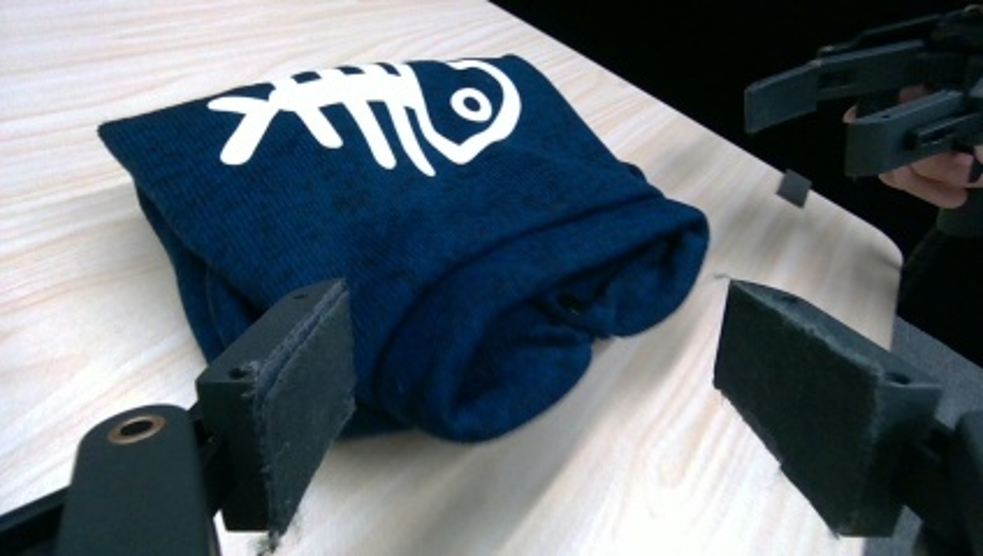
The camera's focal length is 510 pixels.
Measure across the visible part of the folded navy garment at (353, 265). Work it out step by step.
Physical size ≈ 19.2 cm
Edges: (187, 310), (653, 187)
Size in the image = sqrt((653 - 187)^2 + (310 - 187)^2) = 482 px
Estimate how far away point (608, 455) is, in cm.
18.3
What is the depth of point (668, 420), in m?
0.201
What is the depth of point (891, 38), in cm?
26.3
